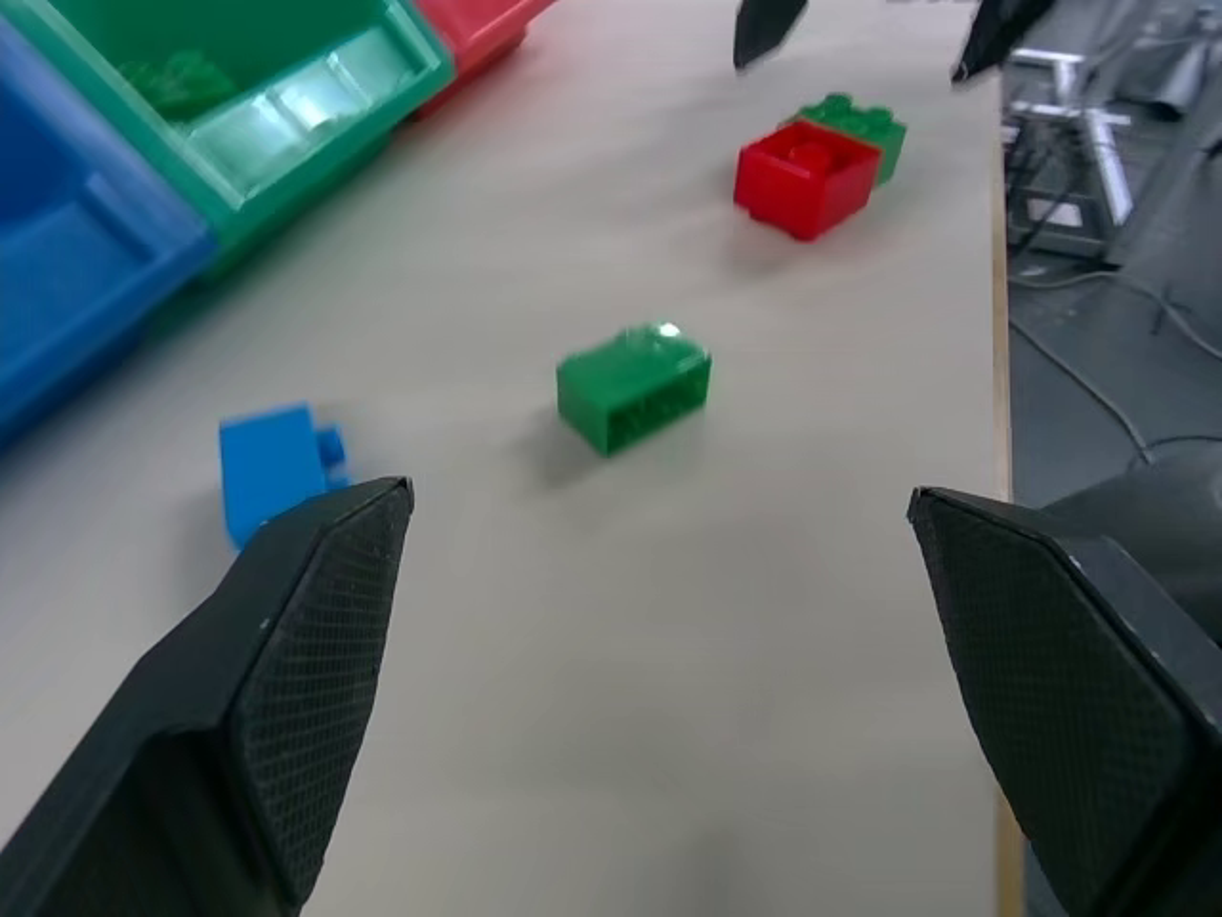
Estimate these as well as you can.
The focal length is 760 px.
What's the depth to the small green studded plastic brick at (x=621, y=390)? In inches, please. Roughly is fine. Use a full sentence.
The distance from the camera to the small green studded plastic brick at (x=621, y=390) is 7 in.
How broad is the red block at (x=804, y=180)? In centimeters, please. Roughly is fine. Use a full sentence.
For the red block at (x=804, y=180), the width is 4 cm.
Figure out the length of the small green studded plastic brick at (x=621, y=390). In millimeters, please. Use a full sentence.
The length of the small green studded plastic brick at (x=621, y=390) is about 36 mm.
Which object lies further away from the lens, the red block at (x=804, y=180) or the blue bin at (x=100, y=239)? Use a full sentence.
Of the red block at (x=804, y=180) and the blue bin at (x=100, y=239), the one farther from the camera is the red block.
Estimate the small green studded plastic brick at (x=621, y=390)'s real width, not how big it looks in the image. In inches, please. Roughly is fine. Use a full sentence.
The small green studded plastic brick at (x=621, y=390) is approximately 1 in in width.
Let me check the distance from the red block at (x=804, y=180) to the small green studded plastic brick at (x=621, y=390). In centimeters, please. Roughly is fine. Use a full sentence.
The red block at (x=804, y=180) and the small green studded plastic brick at (x=621, y=390) sit about 11 cm from each other.
